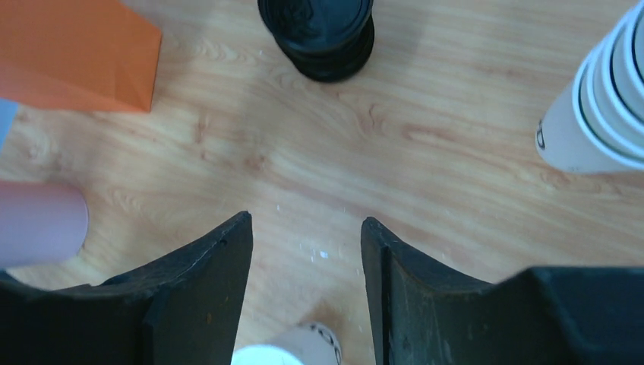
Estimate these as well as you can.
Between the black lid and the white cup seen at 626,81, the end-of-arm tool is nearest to the white cup.
